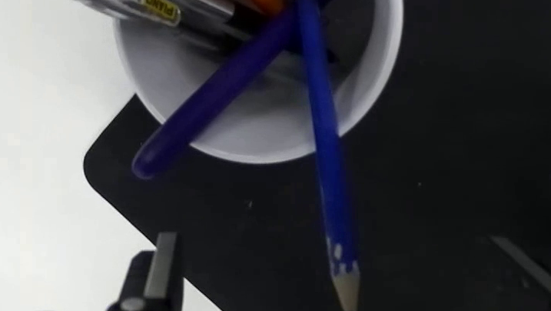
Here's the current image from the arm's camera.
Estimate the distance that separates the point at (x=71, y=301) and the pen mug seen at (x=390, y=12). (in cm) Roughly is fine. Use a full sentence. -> A string stretched from the point at (x=71, y=301) to the pen mug seen at (x=390, y=12) would measure 31 centimetres.
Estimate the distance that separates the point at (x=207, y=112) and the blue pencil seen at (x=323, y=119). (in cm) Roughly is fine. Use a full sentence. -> A string stretched from the point at (x=207, y=112) to the blue pencil seen at (x=323, y=119) would measure 4 centimetres.
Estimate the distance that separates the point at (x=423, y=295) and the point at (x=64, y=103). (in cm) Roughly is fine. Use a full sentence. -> A string stretched from the point at (x=423, y=295) to the point at (x=64, y=103) would measure 23 centimetres.
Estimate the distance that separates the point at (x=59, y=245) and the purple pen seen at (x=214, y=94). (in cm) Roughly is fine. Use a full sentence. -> A string stretched from the point at (x=59, y=245) to the purple pen seen at (x=214, y=94) would measure 23 centimetres.
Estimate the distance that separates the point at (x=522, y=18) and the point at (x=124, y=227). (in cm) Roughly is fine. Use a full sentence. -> A string stretched from the point at (x=522, y=18) to the point at (x=124, y=227) would measure 24 centimetres.
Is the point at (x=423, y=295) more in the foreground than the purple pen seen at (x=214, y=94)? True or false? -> False
